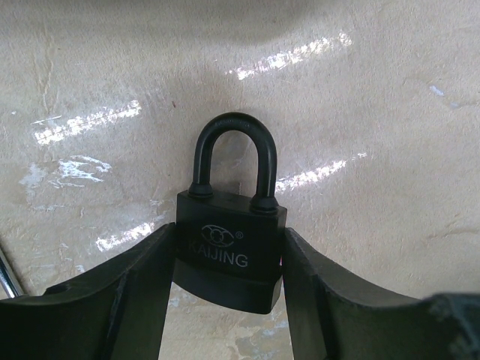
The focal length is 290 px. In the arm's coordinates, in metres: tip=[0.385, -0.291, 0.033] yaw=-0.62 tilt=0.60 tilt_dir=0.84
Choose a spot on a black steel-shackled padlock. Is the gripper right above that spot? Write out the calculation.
Black steel-shackled padlock: at (229, 232)
Where the gripper would land: (228, 230)
Error right in the image ≈ -0.001 m
Error up in the image ≈ 0.007 m
Image right, in the arm's axes = (cos(yaw), sin(yaw)) = (cos(-0.62), sin(-0.62)) = (0.814, -0.581)
Image up, in the arm's axes = (-sin(yaw), cos(yaw)) = (0.581, 0.814)
Move = error right · image right + error up · image up = -0.001 · (0.814, -0.581) + 0.007 · (0.581, 0.814) = (0.003, 0.006) m
Goal = tip + move = (0.385, -0.291) + (0.003, 0.006) = (0.388, -0.285) m
Distance to move = √(0.003² + 0.006²) = 0.007 m
Lined up (within 0.02 m)? 0.007 < 0.02, so yes
